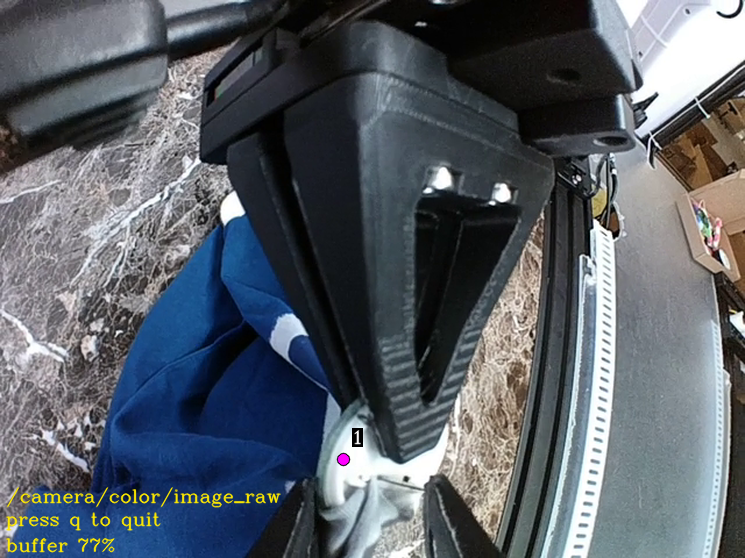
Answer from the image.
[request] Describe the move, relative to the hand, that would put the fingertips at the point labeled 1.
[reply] left 0.6 cm; up 1.9 cm; back 0.5 cm
